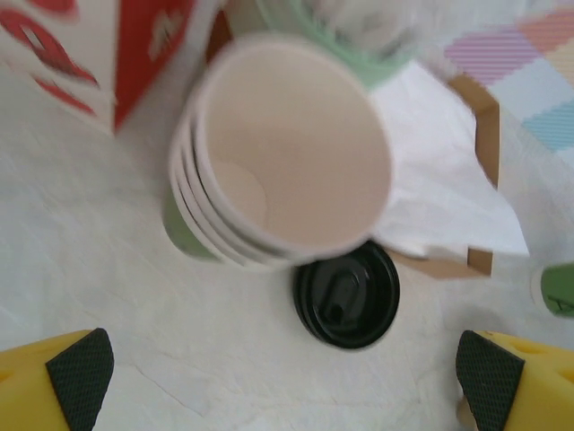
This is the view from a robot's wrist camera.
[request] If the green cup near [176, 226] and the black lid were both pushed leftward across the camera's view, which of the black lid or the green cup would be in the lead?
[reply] The green cup
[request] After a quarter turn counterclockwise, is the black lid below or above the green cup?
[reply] Above
